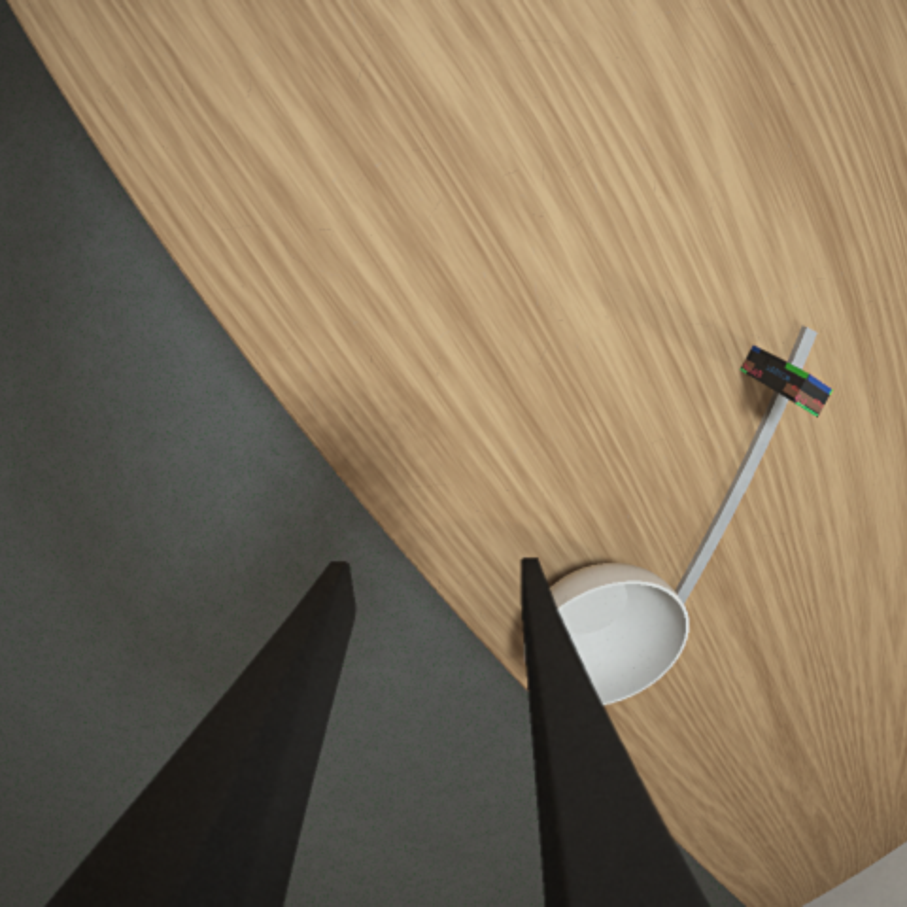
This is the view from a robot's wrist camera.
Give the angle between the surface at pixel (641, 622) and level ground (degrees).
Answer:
45
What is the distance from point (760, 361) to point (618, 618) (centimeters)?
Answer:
19
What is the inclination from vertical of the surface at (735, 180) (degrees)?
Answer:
90
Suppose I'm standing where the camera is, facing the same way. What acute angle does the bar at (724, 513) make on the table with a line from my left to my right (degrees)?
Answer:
73
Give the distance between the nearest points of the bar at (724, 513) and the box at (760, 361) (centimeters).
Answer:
1
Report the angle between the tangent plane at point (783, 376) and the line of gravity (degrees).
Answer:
0
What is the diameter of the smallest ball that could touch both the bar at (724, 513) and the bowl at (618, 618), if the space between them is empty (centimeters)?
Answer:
2
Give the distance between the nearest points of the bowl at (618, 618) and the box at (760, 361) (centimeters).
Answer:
12
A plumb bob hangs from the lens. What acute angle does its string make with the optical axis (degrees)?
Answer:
25
